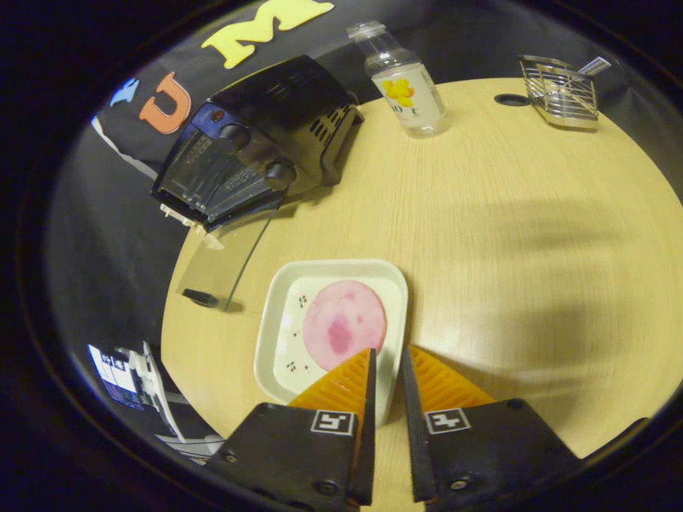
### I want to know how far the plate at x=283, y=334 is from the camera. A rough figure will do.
I'd say 20 cm.

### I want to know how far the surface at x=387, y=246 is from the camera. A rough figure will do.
I'd say 19 cm.

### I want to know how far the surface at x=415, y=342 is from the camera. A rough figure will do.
I'd say 14 cm.

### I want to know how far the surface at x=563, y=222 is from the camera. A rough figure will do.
I'd say 10 cm.

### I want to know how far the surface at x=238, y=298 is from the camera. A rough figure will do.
I'd say 29 cm.

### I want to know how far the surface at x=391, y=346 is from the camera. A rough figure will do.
I'd say 14 cm.

